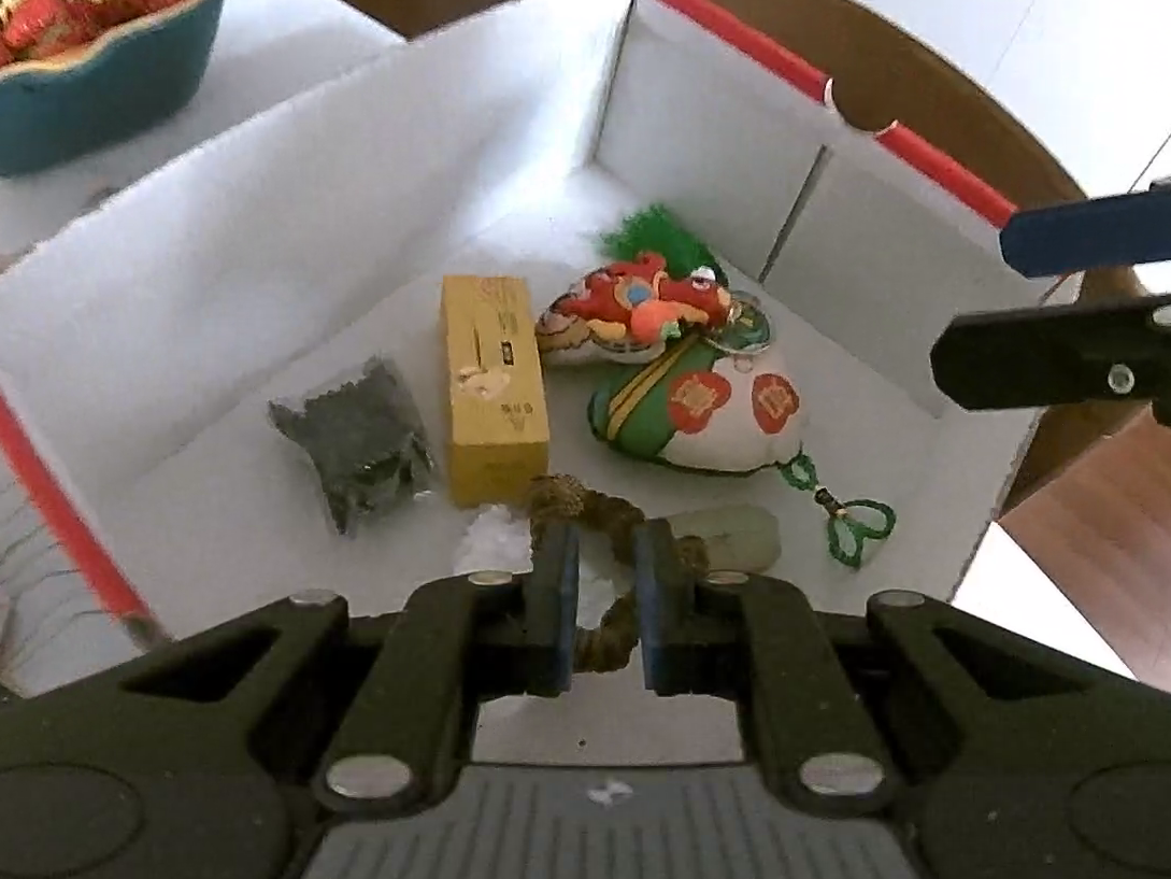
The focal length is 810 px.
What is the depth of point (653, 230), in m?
0.354
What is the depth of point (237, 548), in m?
0.240
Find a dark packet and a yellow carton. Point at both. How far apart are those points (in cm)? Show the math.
Dark packet: pixel (358, 438), depth: about 24.8 cm
Yellow carton: pixel (495, 371), depth: about 26.6 cm
Gap across the image: about 4.7 cm
Depth gap = 26.6 - 24.8 = 1.8 cm
Distance = sqrt(gap across the image^2 + depth gap^2) = sqrt(4.7^2 + 1.8^2) = 5.0 cm
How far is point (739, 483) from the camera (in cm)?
28.8
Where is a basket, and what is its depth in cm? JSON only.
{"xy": [68, 27], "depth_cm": 30.9}
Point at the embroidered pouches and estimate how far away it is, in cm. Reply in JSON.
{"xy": [691, 382], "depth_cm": 27.2}
